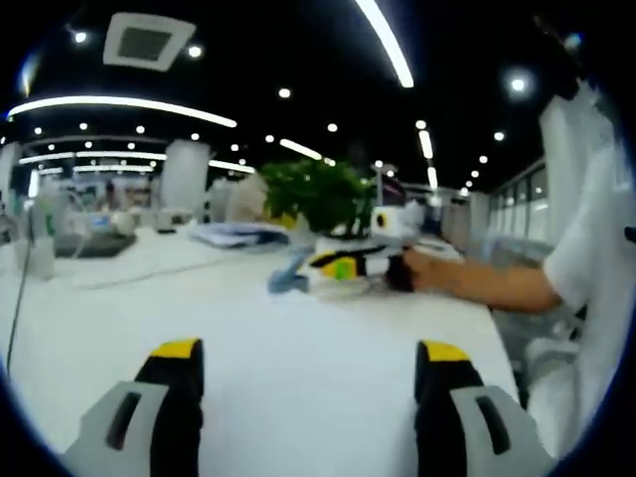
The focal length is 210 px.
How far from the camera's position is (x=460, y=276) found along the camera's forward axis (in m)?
0.298

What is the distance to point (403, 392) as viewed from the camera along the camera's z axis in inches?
4.77

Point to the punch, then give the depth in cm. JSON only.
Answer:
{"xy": [288, 279], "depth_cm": 27.7}

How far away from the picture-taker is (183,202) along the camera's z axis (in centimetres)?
441.3

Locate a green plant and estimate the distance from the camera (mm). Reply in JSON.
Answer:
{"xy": [318, 194], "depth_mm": 504}

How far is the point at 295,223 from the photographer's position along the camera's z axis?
0.567 m

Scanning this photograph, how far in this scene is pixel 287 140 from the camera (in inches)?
195.30

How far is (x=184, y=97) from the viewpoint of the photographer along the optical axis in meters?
2.555

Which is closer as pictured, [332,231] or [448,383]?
[448,383]

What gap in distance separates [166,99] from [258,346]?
4.367m

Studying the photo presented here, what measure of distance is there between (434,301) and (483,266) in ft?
0.366

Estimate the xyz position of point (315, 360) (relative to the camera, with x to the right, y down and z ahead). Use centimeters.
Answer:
(0.0, 9.4, 16.0)

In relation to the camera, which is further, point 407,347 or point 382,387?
point 407,347

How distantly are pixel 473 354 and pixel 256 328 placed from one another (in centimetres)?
22.9

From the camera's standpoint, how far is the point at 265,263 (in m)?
0.440

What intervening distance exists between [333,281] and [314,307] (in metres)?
0.113

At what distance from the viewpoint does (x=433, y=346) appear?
0.091 metres

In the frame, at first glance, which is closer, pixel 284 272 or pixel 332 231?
pixel 284 272

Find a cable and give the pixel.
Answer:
(130, 278)

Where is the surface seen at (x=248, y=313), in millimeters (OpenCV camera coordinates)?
(-75, 75, 225)
